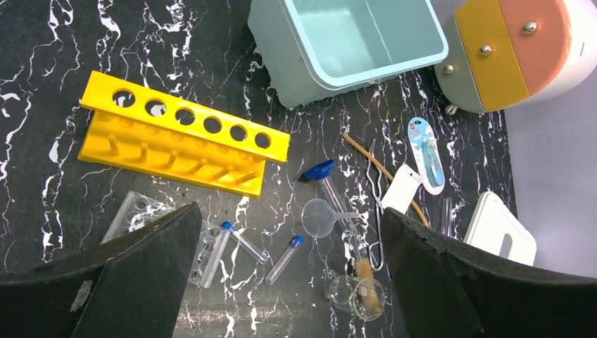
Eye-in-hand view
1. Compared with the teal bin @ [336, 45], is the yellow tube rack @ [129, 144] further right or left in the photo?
Left
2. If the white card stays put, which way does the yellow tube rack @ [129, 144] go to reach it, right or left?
Right
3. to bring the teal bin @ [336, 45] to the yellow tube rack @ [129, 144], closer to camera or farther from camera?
Closer
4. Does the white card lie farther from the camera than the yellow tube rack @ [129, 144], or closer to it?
Farther
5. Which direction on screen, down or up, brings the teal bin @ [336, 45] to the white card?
Down
